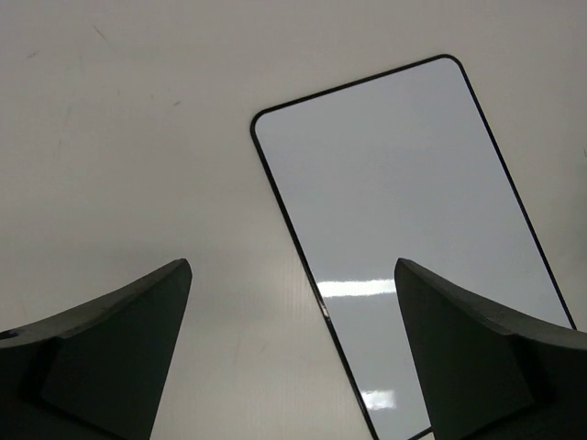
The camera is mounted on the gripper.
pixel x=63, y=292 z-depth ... 36.5 cm
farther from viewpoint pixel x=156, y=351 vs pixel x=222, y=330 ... Pixel x=222, y=330
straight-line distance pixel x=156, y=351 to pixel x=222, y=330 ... 28.2 cm
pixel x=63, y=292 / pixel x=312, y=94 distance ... 35.0 cm
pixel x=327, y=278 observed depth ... 41.1 cm
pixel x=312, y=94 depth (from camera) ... 43.4 cm
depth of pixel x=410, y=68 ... 46.0 cm
